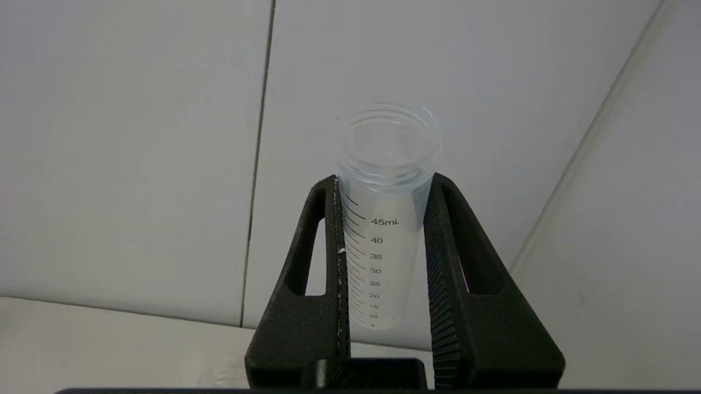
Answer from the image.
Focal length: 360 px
- Estimate the real-world distance between pixel x=49, y=109 and pixel x=229, y=104. Answer in a sentence.
- The distance is about 0.204 metres.
- What's the depth of pixel x=420, y=64 in this frame? Tell me briefly.
- About 0.393 metres from the camera.
- Guess how far pixel x=39, y=323 is from the lens. Tell me briefly.
- About 0.503 metres.
- depth of pixel x=229, y=104
Tell me briefly.
- Looks like 0.406 metres.
